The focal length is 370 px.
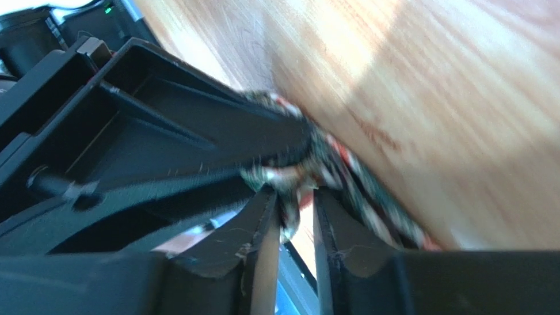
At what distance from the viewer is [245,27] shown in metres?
0.164

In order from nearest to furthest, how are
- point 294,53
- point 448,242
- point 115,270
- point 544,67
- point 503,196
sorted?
1. point 115,270
2. point 544,67
3. point 503,196
4. point 448,242
5. point 294,53

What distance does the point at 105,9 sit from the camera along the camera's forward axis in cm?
45.0

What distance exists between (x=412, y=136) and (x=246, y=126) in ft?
0.216

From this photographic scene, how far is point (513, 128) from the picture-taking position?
0.071m

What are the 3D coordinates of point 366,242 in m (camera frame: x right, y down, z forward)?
(0.020, 0.020, 0.085)

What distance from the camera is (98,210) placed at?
0.130 meters

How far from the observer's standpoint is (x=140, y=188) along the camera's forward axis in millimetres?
130

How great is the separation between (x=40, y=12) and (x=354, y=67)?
1.466 feet

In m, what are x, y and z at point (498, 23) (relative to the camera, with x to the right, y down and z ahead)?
(0.039, -0.024, 0.063)

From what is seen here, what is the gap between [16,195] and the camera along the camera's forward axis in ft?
0.402

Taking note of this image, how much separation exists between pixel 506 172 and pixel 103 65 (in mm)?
149

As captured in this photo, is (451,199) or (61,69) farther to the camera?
(61,69)

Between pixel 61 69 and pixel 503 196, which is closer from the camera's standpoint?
pixel 503 196

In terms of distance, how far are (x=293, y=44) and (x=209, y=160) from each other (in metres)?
0.052

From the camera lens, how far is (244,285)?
0.066 meters

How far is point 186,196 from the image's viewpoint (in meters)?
0.160
